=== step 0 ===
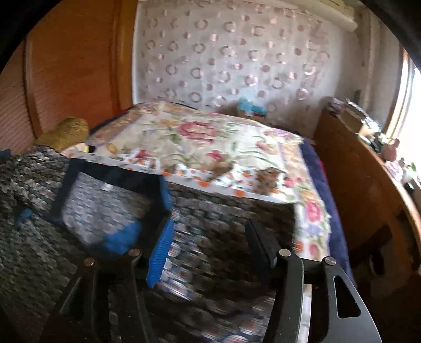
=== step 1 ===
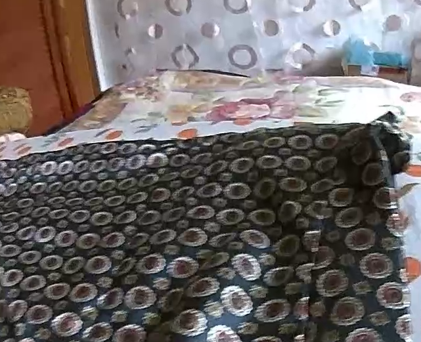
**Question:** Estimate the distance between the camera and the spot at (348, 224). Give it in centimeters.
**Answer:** 22.7 cm

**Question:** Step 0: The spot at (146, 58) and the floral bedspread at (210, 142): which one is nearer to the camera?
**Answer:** the floral bedspread at (210, 142)

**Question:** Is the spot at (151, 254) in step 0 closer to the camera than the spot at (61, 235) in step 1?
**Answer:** yes

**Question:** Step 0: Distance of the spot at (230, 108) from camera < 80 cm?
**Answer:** no

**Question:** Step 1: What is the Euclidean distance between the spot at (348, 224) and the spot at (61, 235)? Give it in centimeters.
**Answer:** 19.3 cm

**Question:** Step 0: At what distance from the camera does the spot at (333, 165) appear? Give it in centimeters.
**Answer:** 123.9 cm

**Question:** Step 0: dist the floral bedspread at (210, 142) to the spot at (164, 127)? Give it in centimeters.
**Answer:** 30.7 cm

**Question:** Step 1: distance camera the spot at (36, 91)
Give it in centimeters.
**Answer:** 127.1 cm

